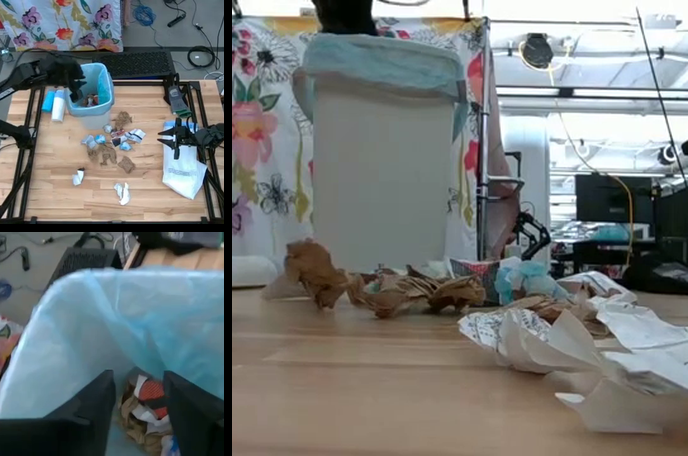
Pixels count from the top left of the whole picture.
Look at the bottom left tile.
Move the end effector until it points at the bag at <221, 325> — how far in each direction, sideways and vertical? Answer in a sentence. Jog 7.8cm to the right and 1.1cm up.
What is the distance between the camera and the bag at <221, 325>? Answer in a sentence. The bag at <221, 325> sits about 18.0cm away.
